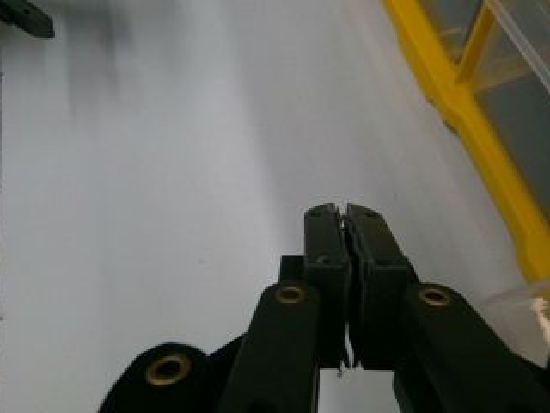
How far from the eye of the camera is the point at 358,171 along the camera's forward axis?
0.236m

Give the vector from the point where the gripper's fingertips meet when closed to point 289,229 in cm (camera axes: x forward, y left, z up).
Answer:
(12.0, 0.8, -0.8)

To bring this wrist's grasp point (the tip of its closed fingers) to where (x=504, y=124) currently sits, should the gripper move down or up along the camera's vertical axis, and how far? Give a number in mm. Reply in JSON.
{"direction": "up", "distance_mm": 51}

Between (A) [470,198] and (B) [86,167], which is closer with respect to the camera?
(A) [470,198]

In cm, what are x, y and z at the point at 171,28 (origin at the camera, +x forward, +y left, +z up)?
(31.6, 8.6, 14.8)

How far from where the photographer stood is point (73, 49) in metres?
0.327

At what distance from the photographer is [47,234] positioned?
0.860 ft

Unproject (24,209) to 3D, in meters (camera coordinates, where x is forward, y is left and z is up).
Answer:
(0.273, 0.174, -0.002)

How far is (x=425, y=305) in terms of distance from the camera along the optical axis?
6.3 cm

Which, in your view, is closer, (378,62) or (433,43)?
(433,43)

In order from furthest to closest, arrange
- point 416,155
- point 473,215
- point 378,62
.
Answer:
1. point 378,62
2. point 416,155
3. point 473,215

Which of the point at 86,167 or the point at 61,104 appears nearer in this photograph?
the point at 86,167

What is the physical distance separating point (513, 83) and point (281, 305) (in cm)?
18.0

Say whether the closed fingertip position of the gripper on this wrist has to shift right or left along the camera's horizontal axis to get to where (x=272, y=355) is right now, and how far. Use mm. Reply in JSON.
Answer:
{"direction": "left", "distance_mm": 17}

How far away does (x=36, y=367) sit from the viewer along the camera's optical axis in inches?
9.03

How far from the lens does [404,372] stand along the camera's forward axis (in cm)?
6.8

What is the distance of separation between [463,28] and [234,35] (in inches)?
6.75

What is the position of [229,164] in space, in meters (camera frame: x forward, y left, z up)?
(0.256, 0.030, 0.028)

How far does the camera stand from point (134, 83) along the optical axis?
300mm

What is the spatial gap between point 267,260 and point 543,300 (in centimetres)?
14.9

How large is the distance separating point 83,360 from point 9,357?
4.8 cm

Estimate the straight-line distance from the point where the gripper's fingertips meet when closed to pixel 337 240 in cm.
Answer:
2.7

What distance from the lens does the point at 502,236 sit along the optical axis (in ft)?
0.673

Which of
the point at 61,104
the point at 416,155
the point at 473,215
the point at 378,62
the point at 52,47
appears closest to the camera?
the point at 473,215

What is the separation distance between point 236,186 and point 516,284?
17.5cm

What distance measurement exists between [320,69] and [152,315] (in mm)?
201

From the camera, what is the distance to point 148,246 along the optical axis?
245 mm
